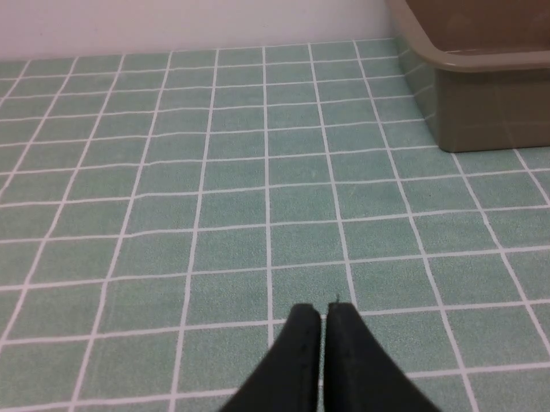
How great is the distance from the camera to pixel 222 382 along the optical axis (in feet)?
0.909

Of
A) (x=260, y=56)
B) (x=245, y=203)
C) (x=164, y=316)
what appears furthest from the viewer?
(x=260, y=56)

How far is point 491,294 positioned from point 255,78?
33.7 cm

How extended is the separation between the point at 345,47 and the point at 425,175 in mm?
254

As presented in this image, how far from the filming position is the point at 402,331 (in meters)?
0.293

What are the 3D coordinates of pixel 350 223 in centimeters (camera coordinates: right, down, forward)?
(5.4, 1.2, 36.5)

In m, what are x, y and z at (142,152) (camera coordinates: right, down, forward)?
(-0.112, -0.045, 0.450)

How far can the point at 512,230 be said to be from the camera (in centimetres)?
35.1

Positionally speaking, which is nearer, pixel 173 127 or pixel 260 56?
pixel 173 127

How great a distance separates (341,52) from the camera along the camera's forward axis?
1.920 feet

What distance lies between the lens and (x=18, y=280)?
0.345 m

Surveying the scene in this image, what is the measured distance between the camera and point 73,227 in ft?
1.255

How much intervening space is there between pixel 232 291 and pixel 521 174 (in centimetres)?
24.7

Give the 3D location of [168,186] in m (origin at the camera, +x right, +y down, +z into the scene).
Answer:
(-0.083, -0.015, 0.411)

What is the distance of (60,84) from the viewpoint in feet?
1.818

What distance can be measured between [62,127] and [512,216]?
393mm

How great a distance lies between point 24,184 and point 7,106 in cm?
14.0

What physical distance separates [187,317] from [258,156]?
0.553 feet

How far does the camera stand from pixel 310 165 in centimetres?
42.2

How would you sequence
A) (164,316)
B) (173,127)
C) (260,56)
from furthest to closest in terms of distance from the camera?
1. (260,56)
2. (173,127)
3. (164,316)

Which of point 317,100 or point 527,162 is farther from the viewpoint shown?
point 317,100

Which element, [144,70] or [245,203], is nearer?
[245,203]

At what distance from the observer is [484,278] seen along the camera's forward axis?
0.320 meters
